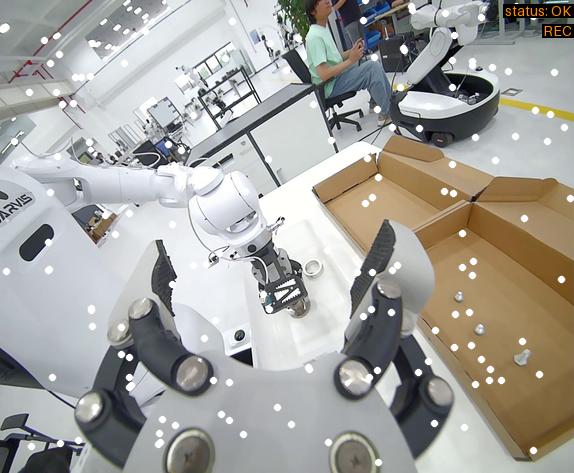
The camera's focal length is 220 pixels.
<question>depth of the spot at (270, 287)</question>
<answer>0.33 metres</answer>
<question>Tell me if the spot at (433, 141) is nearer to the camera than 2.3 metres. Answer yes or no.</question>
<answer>yes</answer>
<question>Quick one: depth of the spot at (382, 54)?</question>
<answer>2.95 metres</answer>
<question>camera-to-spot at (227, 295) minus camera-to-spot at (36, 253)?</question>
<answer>1.27 metres</answer>
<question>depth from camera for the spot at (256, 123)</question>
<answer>0.97 metres</answer>
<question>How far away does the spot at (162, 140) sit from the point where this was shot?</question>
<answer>3.91 metres</answer>
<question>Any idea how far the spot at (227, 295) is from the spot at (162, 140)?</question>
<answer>3.58 metres</answer>
